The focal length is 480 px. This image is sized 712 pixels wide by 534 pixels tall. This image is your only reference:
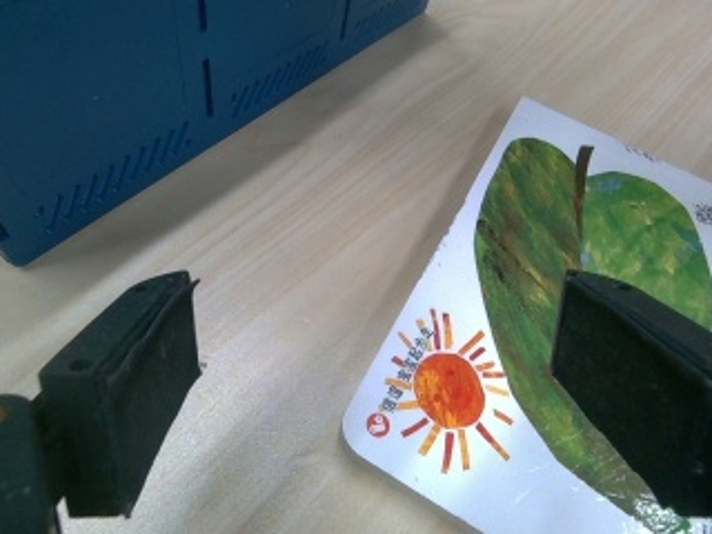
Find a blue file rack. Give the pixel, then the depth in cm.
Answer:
(78, 101), 13.8 cm

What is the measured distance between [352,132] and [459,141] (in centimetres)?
5.1

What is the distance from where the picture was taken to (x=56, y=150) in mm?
142

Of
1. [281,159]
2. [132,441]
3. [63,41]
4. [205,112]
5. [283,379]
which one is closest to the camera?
[132,441]

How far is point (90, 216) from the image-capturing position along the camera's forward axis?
167mm

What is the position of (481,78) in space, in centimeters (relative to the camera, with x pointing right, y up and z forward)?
(6.6, 10.0, 26.0)

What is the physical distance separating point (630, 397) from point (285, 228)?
131 millimetres

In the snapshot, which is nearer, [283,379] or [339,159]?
[283,379]

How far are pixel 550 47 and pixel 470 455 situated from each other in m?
0.25

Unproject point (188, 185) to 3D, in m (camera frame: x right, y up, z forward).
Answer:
(-0.066, 0.032, 0.186)

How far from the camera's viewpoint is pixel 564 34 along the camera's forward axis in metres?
0.30

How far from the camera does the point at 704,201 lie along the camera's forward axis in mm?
215

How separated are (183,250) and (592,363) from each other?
0.14 m

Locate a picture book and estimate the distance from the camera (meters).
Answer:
[546, 290], 0.176 meters

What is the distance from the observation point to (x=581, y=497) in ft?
0.46

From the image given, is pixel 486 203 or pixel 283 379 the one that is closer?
pixel 283 379

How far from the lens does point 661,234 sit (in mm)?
199

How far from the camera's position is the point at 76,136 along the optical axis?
0.14m

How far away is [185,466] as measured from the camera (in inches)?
5.26
